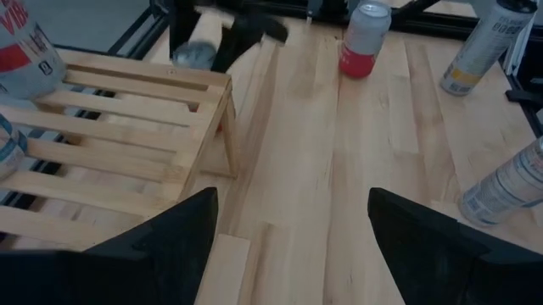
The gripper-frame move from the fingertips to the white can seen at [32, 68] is 20.4 cm left, 4.7 cm up and 13.1 cm forward.
